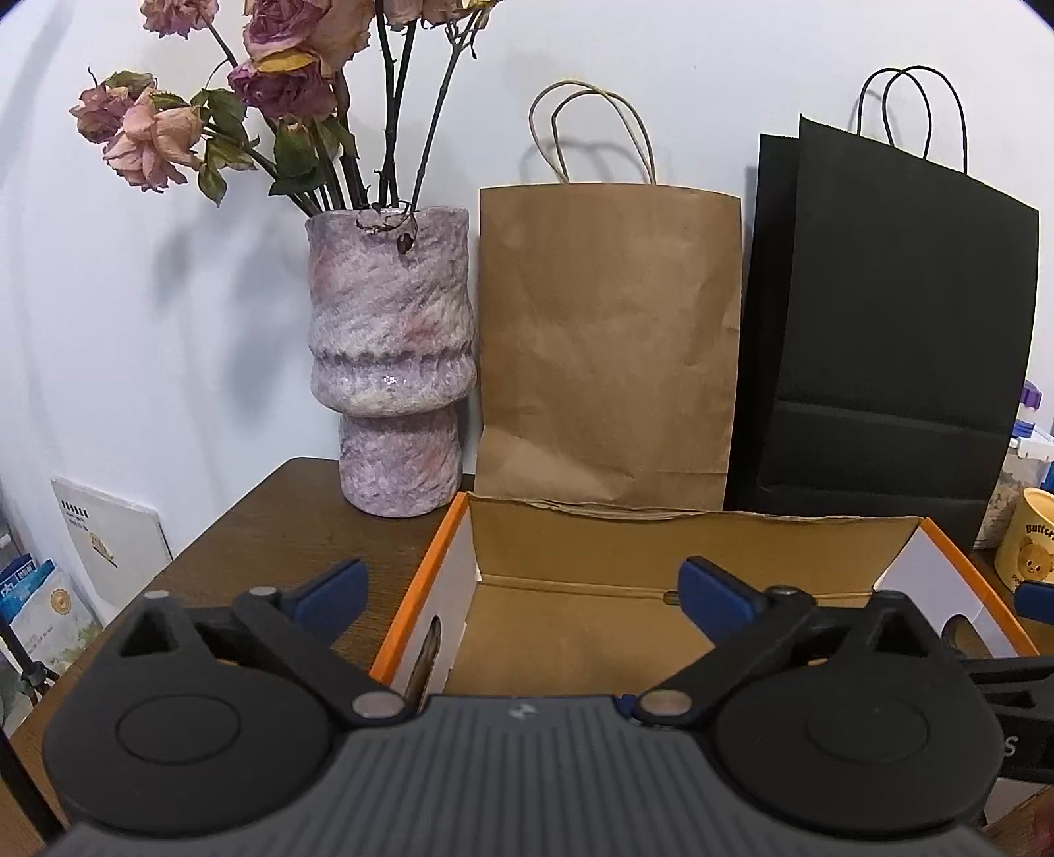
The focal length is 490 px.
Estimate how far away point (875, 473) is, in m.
0.304
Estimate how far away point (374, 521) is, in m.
0.386
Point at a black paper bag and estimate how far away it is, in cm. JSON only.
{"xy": [890, 302], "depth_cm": 26.2}
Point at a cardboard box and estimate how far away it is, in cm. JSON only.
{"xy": [525, 599], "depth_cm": 30.5}
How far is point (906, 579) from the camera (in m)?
0.257
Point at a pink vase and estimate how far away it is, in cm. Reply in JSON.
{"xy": [393, 325], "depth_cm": 31.6}
